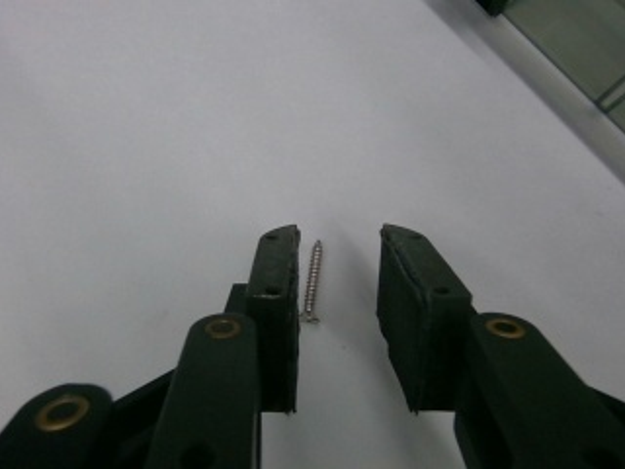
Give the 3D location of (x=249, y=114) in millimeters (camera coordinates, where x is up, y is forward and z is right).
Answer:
(40, 140, -21)

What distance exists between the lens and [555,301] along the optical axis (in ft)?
0.401

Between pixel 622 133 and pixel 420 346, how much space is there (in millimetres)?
111

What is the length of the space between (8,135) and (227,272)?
8.9 cm

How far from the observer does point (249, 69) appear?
0.144m

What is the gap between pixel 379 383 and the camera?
0.117 metres

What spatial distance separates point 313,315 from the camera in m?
0.122

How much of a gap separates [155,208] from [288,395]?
80 mm

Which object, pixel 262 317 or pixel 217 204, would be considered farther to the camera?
pixel 217 204

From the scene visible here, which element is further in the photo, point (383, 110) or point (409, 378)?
point (383, 110)

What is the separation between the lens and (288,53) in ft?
0.478

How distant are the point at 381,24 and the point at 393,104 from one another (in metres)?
0.032

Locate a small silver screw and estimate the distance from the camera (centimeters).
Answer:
(311, 280), 12.4 centimeters

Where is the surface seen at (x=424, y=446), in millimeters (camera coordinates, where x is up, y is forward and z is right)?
(-56, 113, 30)

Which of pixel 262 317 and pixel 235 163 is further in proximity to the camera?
pixel 235 163

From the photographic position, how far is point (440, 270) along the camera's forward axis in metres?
0.080

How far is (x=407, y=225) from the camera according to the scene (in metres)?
0.129

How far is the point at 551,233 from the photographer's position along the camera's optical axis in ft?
0.418
